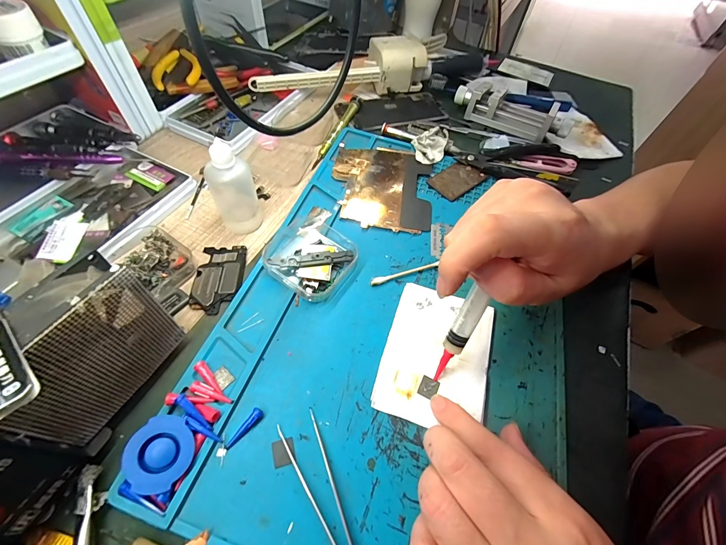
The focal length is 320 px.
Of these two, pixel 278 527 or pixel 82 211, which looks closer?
pixel 278 527

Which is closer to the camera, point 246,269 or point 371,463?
point 371,463

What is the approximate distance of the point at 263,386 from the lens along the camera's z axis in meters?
0.215

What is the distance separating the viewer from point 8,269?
251 mm

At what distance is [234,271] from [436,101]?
350mm

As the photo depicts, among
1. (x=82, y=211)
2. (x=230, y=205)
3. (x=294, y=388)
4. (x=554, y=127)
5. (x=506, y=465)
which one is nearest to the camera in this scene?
(x=506, y=465)

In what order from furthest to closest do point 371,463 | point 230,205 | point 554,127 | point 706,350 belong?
point 706,350, point 554,127, point 230,205, point 371,463

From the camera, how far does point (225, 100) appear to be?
0.154 m

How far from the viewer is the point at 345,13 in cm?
47.9

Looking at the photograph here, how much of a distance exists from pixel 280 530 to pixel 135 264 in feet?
0.678

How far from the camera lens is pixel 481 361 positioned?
0.231 m

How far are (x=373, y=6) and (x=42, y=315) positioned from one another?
548mm

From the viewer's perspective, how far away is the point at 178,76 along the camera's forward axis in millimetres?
386

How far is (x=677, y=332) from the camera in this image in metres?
0.983

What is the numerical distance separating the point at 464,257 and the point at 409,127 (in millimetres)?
296

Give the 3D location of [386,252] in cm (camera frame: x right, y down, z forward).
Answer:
(2.1, -1.8, 28.6)

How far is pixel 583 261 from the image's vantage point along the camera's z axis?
0.173m

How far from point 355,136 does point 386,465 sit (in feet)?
1.077

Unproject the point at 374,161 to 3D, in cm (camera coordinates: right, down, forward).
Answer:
(1.2, -11.9, 34.4)

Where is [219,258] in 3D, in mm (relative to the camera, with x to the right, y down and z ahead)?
(-122, -12, 274)

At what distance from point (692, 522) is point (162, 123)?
1.972 feet

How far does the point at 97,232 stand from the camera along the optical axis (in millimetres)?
274

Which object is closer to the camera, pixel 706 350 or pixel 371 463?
pixel 371 463
